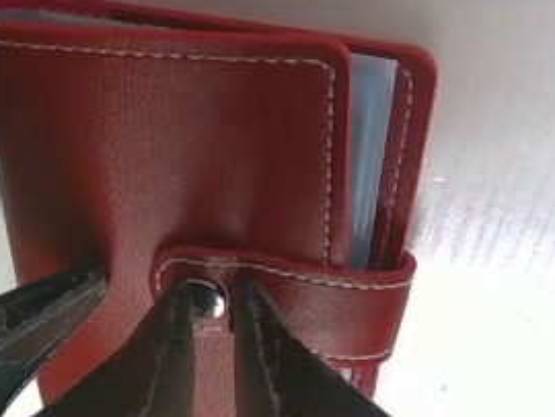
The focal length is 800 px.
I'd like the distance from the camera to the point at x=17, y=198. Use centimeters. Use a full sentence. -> Looking through the camera, the point at x=17, y=198 is about 16.3 cm away.
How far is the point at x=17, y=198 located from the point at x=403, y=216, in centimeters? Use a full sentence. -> The distance of the point at x=17, y=198 from the point at x=403, y=216 is about 7.8 cm.
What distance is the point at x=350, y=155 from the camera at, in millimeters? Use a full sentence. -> In camera coordinates, the point at x=350, y=155 has a depth of 144 mm.
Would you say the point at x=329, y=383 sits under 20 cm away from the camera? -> yes
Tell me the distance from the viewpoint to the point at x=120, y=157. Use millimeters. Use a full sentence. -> The point at x=120, y=157 has a depth from the camera of 152 mm.
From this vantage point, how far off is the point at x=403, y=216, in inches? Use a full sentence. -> Along the camera's viewing axis, the point at x=403, y=216 is 5.9 in out.
